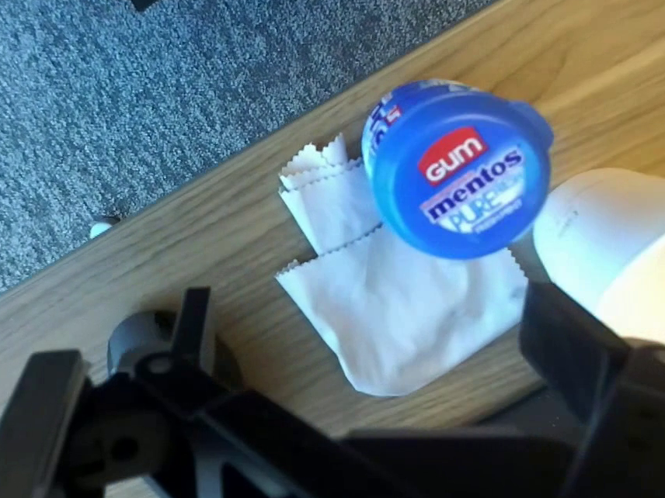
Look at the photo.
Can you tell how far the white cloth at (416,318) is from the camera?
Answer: about 0.300 meters
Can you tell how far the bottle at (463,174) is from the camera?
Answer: about 0.183 meters
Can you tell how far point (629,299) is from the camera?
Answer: about 0.185 meters
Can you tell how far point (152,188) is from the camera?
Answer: about 1.053 meters
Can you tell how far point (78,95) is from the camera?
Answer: about 0.993 meters
